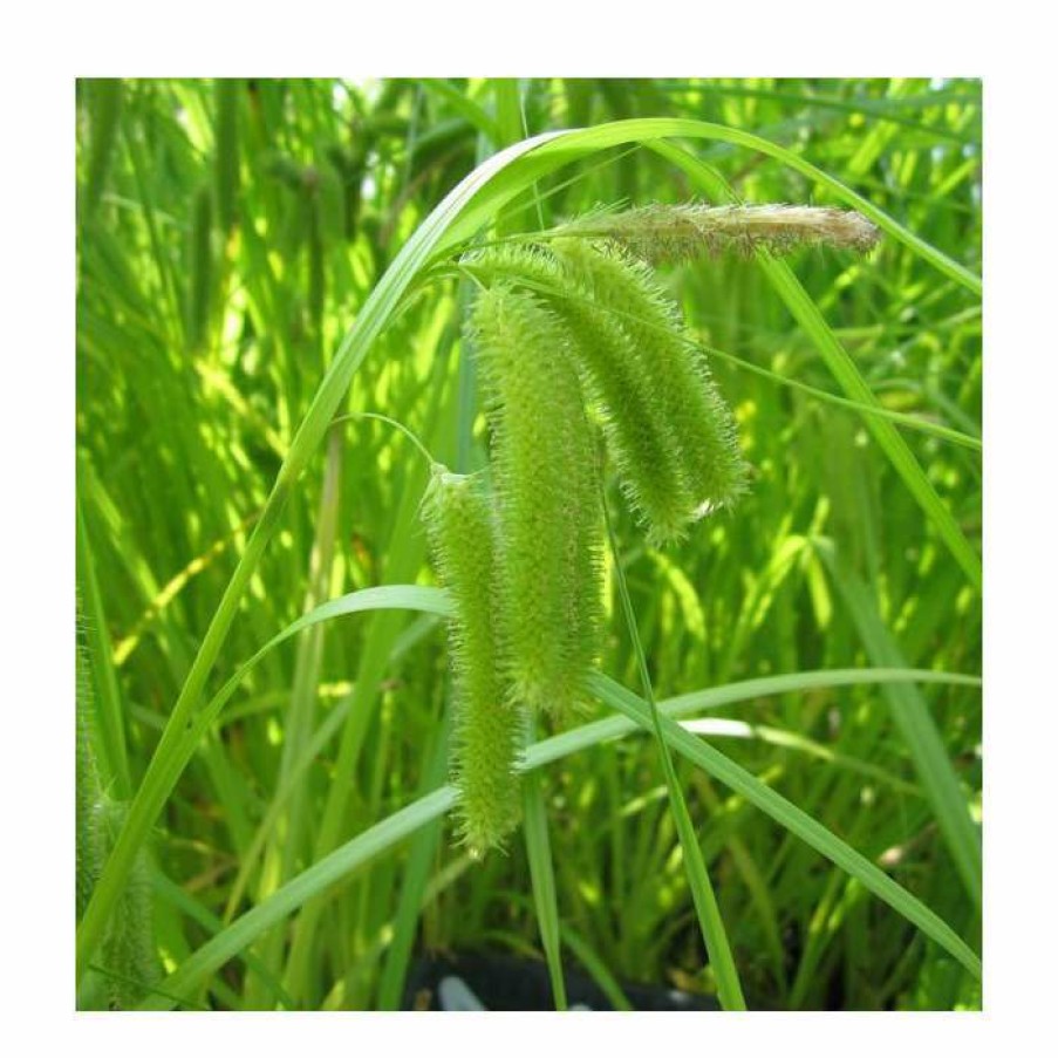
<question>Could you tell me the width of the drooping catkin-like spike at (540, 498), in mm? Just the number.</question>
<answer>14</answer>
<question>Looking at this picture, how long is the green seed pod cluster at (551, 487), in mm? Just the number.</question>
<answer>91</answer>
<question>how long the drooping catkin-like spike at (540, 498) in real life
[mm] Just the number.</question>
<answer>60</answer>
<question>For my depth test, please say which of the narrow grass blade at (538, 756) and the green seed pod cluster at (551, 487) is the farther object.</question>
<answer>narrow grass blade</answer>
